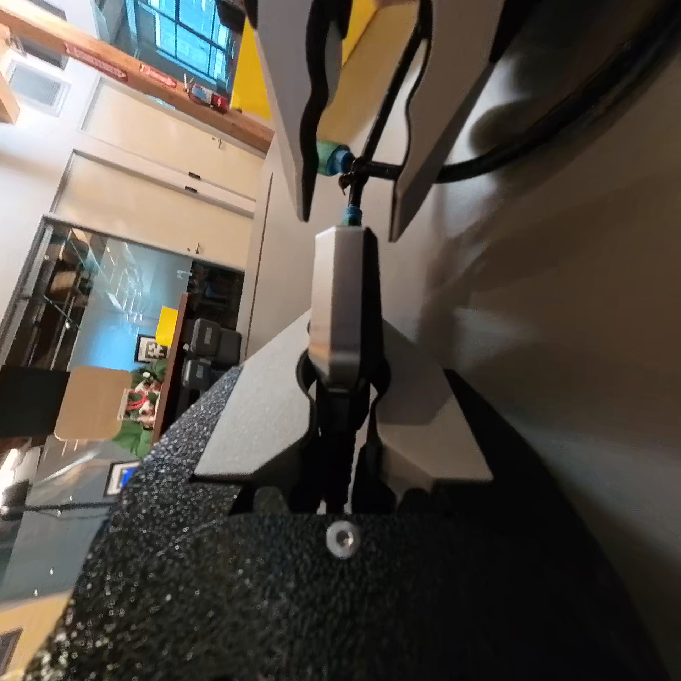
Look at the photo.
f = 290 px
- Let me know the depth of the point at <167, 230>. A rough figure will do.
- 382 cm
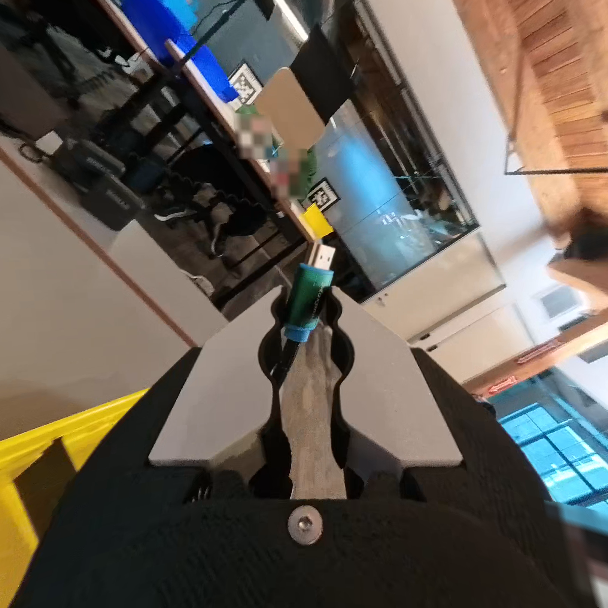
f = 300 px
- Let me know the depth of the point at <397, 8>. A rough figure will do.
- 308 cm
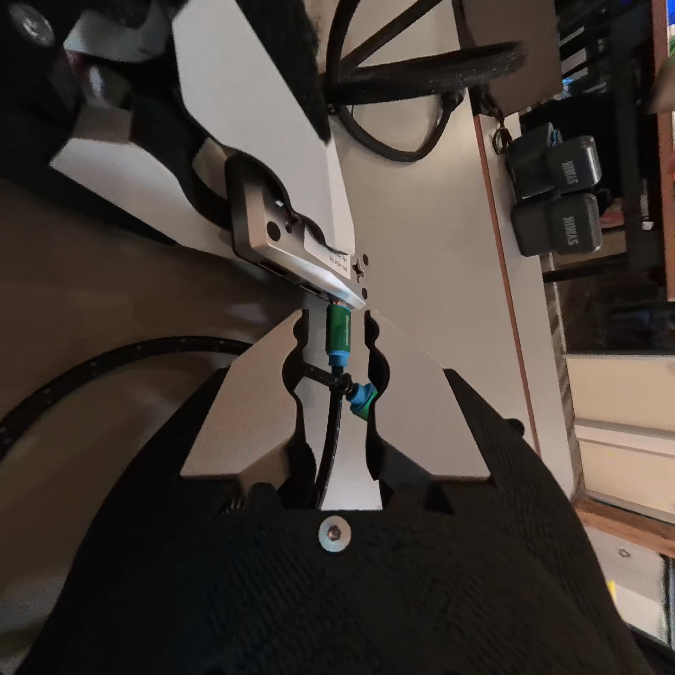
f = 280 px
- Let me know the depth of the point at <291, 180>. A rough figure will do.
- 10 cm
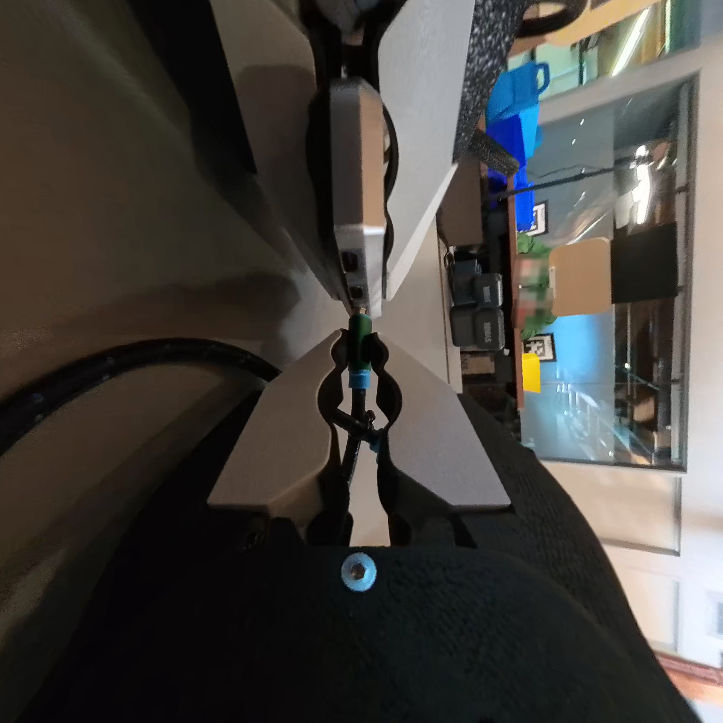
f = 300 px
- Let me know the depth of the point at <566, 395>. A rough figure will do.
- 353 cm
